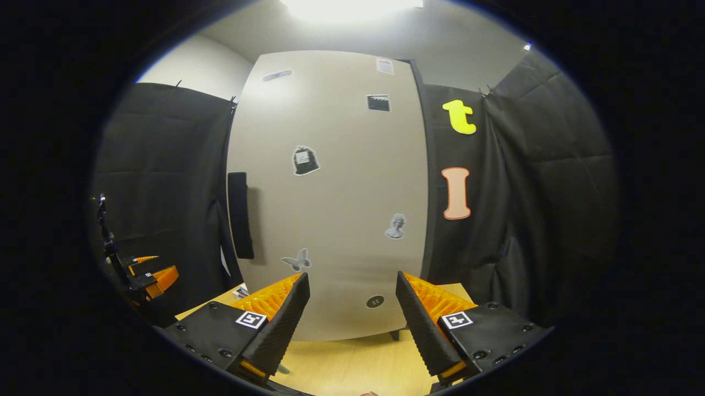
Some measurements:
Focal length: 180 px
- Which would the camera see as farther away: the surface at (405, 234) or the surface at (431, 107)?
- the surface at (431, 107)
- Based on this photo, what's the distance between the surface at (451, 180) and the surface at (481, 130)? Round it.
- 44 centimetres
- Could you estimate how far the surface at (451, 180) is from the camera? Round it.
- 80 centimetres
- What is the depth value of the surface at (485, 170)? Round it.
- 76 centimetres
